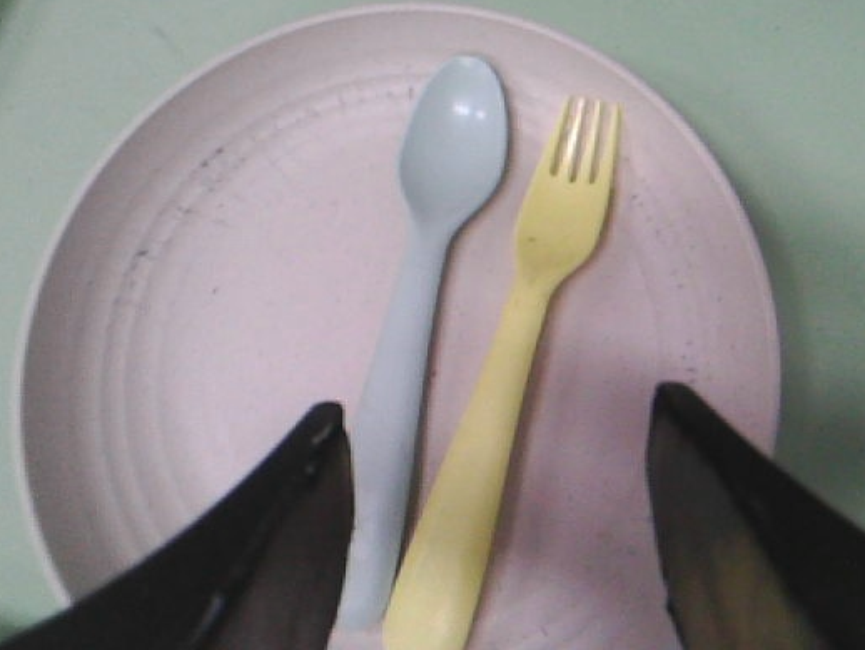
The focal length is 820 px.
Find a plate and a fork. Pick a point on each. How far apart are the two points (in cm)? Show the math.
Plate: at (216, 291), depth: about 24.5 cm
Fork: at (565, 208), depth: about 24.6 cm
Offset in the image plane: about 10.7 cm
Depth offset = 24.6 - 24.5 = 0.1 cm
Straight-line distance = sqrt(offset in the image plane^2 + depth offset^2) = sqrt(10.7^2 + 0.1^2) = 10.7 cm
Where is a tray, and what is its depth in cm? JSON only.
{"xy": [842, 55], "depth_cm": 26.2}
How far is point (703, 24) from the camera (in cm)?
26.7
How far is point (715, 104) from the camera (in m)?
0.259
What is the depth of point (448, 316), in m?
0.242
